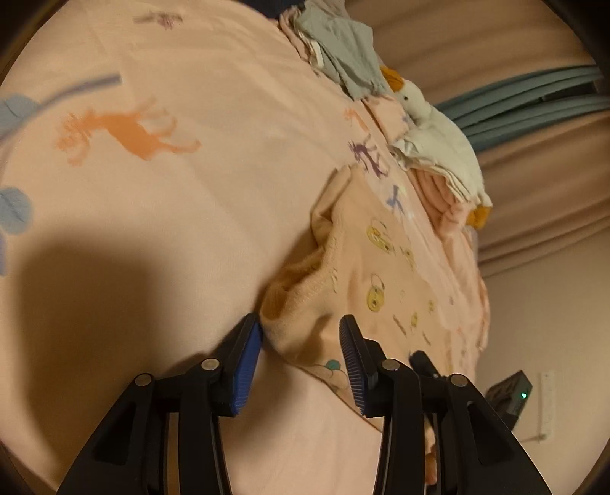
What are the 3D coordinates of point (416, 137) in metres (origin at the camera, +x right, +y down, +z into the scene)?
(0.285, -0.314, 0.487)

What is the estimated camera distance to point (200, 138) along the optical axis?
0.12m

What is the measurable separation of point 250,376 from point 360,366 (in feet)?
0.15

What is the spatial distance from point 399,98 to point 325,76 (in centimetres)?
49.5

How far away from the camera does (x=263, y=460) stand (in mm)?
89

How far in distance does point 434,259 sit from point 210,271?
0.48m

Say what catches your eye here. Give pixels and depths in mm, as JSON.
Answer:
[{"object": "pink bed cover", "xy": [160, 197], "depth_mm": 96}]

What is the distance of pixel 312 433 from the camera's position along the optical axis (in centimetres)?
11.8

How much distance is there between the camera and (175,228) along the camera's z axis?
99 mm

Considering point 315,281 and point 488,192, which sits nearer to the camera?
point 315,281

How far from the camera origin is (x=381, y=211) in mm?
245

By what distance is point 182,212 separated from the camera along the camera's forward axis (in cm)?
10.3

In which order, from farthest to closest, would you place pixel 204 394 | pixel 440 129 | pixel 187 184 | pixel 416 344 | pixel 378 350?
pixel 440 129 → pixel 416 344 → pixel 187 184 → pixel 378 350 → pixel 204 394

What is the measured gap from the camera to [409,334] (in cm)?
22.8

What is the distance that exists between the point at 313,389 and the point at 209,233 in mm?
111

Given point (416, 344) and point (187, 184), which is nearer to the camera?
point (187, 184)

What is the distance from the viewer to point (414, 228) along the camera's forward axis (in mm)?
410

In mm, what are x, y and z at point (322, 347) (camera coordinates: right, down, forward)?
(10, 47, 121)
